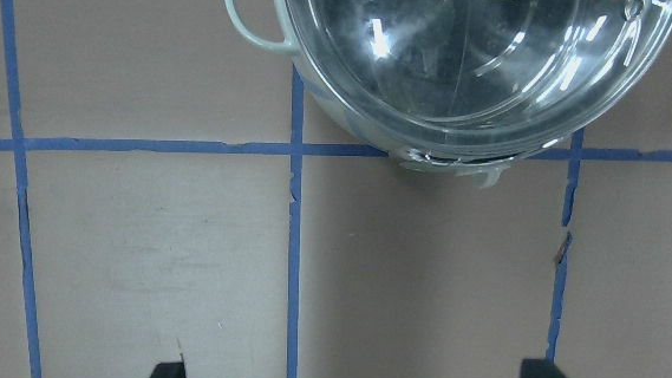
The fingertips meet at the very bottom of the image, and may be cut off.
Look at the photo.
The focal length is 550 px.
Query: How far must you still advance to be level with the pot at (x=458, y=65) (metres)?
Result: Something like 0.273 m.
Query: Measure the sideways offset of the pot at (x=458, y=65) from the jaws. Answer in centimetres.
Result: Roughly 8.9 cm right.
